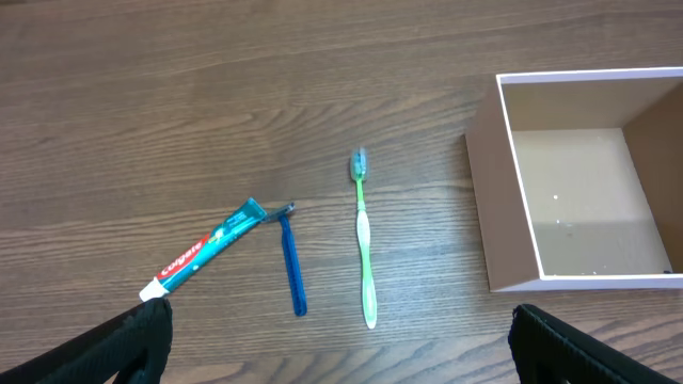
the toothpaste tube at (x=203, y=251) along-axis offset from fingertips (cm): 22.2
sideways offset of the toothpaste tube at (x=203, y=251) from fingertips (cm; count left as positive): 14.3
the blue razor at (x=290, y=266) offset from the fingertips along pointing direction (cm): 21.8
